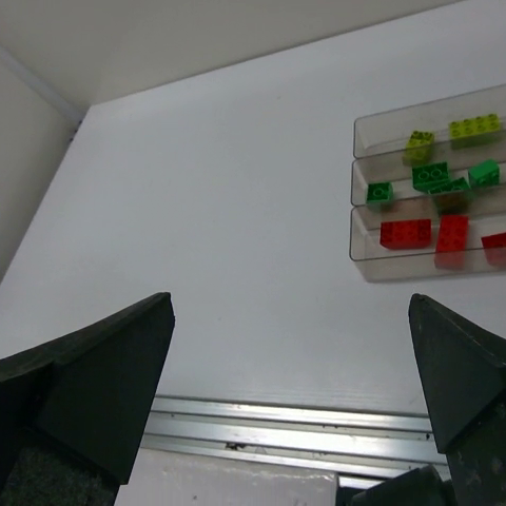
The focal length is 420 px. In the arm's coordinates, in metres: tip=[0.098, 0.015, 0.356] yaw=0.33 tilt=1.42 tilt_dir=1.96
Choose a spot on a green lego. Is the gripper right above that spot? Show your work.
Green lego: pixel (484, 174)
Spot straight below the gripper: (429, 427)
Offset right in the picture ≈ 0.110 m
Offset up in the picture ≈ 0.276 m
Picture right, in the arm's axes = (cos(yaw), sin(yaw)) = (cos(0.33), sin(0.33)) = (0.946, 0.324)
Picture up, in the arm's axes = (-sin(yaw), cos(yaw)) = (-0.324, 0.946)
Move = offset right × picture right + offset up × picture up = 0.110 × (0.946, 0.324) + 0.276 × (-0.324, 0.946) = (0.015, 0.297) m
Goal = tip + move = (0.098, 0.015) + (0.015, 0.297) = (0.113, 0.312) m
Distance to move = √(0.015² + 0.297²) = 0.297 m
Lined up (within 0.02 m)? 0.297 ≥ 0.02, so no
